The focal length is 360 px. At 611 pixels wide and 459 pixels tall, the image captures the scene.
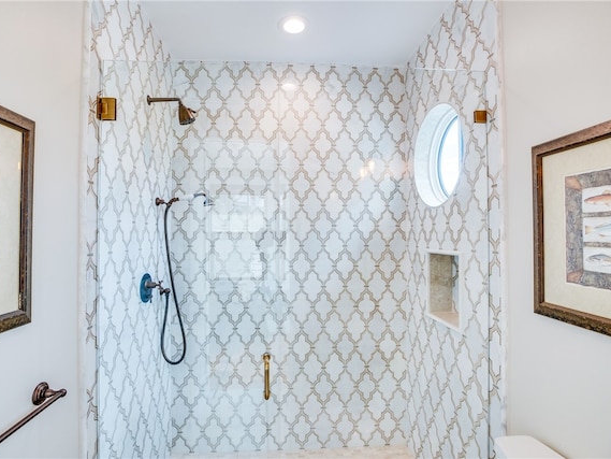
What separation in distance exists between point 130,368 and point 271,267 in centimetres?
85

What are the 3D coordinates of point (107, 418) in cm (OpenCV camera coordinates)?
(-84, 81, 152)

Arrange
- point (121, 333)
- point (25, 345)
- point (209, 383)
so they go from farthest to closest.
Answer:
point (209, 383)
point (121, 333)
point (25, 345)

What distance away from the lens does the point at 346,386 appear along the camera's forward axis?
225cm

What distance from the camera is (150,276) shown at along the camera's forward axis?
1.86m

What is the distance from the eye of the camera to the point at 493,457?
1593 mm

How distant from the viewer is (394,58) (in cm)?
241

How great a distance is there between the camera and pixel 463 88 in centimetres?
177

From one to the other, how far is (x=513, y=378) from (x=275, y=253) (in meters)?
1.24

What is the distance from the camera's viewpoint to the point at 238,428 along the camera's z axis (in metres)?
2.01

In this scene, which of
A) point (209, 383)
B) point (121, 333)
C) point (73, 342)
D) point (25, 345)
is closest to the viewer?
point (25, 345)

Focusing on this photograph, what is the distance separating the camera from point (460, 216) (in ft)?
5.96

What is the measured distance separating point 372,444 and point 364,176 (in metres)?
1.65

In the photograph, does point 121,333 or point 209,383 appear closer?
point 121,333

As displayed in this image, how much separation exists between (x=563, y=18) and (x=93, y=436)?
229cm

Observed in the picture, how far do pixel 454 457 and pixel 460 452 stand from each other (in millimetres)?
79

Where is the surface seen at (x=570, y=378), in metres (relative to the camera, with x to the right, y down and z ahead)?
(0.83, 0.47, 1.18)

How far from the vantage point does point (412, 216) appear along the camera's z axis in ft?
7.40

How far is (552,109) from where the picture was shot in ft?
4.05

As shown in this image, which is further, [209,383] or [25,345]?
[209,383]

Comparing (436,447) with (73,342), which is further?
(436,447)

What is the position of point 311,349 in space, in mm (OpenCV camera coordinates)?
(37, 723, 2192)

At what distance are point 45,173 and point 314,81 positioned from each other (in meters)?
1.66
